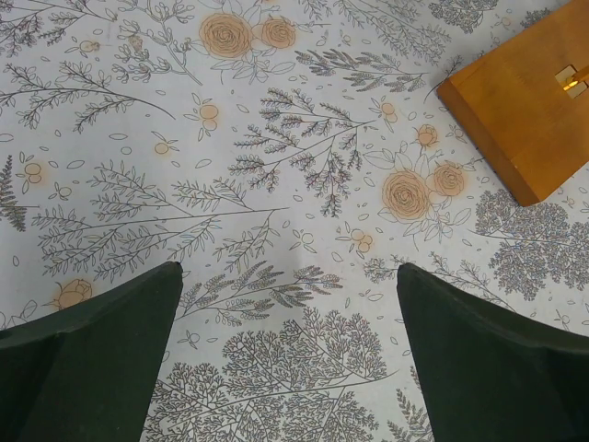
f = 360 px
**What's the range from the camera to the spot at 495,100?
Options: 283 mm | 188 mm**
283 mm

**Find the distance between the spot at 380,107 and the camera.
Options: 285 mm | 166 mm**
285 mm

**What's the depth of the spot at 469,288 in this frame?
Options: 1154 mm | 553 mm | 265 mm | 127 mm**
265 mm

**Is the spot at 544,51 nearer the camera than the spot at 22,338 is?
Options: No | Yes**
No

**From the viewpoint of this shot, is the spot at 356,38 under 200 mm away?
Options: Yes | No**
No

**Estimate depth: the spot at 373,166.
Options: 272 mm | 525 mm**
272 mm

